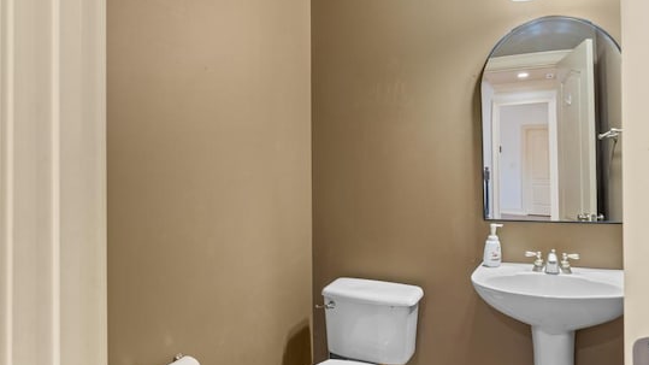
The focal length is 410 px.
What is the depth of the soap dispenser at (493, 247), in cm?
177.8
